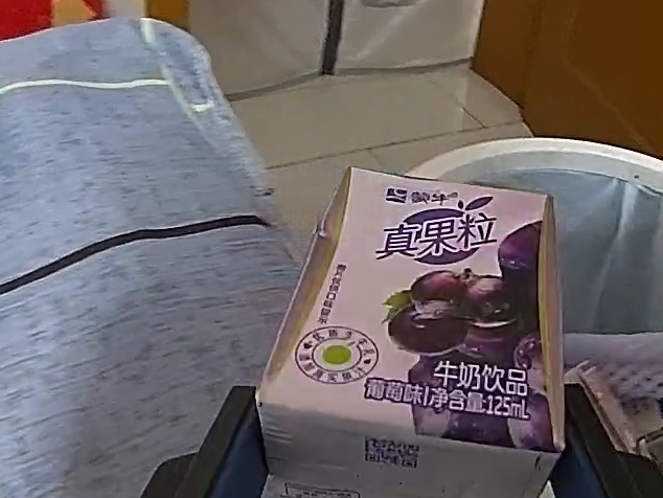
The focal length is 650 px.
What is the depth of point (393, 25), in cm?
149.4
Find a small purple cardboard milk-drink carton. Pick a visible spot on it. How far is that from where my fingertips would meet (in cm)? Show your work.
Where the fingertips would meet: pixel (408, 398), depth ≈ 13.1 cm
Small purple cardboard milk-drink carton: pixel (414, 369), depth ≈ 10.7 cm
Ahead = object depth - fingertip depth = 10.7 - 13.1 = -2.4 cm
Right of the fingertips ≈ 0.1 cm
Down from the fingertips ≈ -1.1 cm
Total distance = √(ahead² + right² + down²) = √((-2.4)² + 0.1² + (-1.1)²) = 2.6 cm
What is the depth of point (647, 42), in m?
0.979
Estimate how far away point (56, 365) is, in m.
0.206
